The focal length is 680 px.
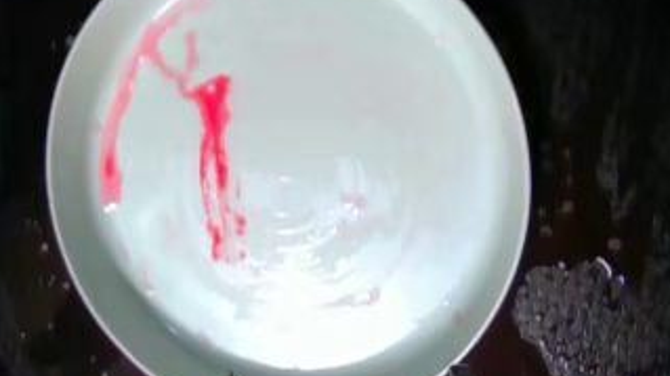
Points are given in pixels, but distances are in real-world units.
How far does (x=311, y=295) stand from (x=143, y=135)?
9.4cm

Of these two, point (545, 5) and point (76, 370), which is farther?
point (76, 370)

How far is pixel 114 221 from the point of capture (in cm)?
28.4

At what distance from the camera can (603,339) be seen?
238 mm

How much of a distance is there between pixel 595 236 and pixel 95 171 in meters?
0.196

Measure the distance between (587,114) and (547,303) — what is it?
0.068m

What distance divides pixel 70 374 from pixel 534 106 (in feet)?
0.746

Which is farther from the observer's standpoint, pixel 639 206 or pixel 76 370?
pixel 76 370

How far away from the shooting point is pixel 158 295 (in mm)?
283

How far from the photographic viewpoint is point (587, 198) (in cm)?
23.5

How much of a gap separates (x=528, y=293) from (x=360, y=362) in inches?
2.65

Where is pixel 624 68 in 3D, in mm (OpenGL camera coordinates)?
(96, 40, -226)

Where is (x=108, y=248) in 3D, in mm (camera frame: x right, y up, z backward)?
(-94, -25, -283)

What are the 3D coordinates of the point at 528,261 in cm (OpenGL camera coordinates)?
(6.8, -2.6, -24.3)

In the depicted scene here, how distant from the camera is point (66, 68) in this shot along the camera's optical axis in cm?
26.1

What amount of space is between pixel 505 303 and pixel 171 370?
133 millimetres

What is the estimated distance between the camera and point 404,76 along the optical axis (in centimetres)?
24.2

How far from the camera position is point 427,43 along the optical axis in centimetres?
23.8

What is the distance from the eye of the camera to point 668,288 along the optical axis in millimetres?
230

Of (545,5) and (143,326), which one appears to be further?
(143,326)

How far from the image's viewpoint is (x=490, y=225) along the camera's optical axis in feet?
0.776
